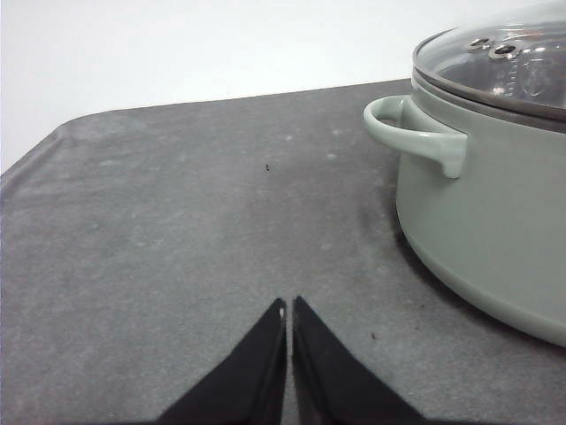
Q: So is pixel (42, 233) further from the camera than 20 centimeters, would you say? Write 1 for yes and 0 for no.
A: 1
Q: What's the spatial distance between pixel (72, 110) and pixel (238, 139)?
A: roughly 35.6 centimeters
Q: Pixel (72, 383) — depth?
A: I'd say 25.0 centimeters.
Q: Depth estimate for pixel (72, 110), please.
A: Around 71.5 centimeters.
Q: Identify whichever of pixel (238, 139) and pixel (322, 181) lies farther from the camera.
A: Pixel (238, 139), by depth.
